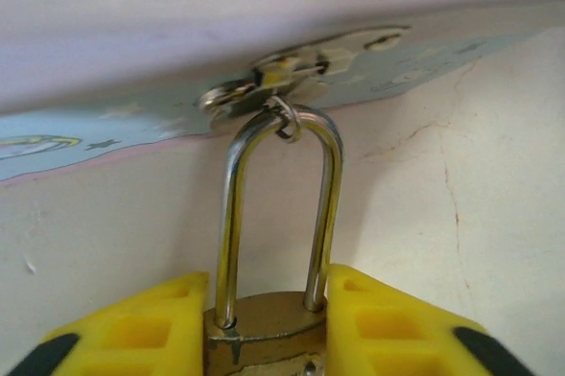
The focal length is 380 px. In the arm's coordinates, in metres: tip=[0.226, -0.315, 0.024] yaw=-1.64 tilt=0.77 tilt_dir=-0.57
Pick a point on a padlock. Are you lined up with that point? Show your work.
Padlock: at (259, 335)
Spot straight below the gripper: (264, 290)
Error right in the picture ≈ -0.008 m
Error up in the picture ≈ -0.006 m
Picture right, in the arm's axes = (cos(yaw), sin(yaw)) = (cos(-1.64), sin(-1.64)) = (-0.069, -0.998)
Picture up, in the arm's axes = (-sin(yaw), cos(yaw)) = (0.998, -0.069)
Move = error right × picture right + error up × picture up = -0.008 × (-0.069, -0.998) + (-0.006) × (0.998, -0.069) = (-0.005, 0.008) m
Target = tip + move = (0.226, -0.315) + (-0.005, 0.008) = (0.221, -0.307) m
Length of the move = √((-0.005)² + 0.008²) = 0.009 m
Lined up (within 0.02 m)? 0.009 < 0.02, so yes
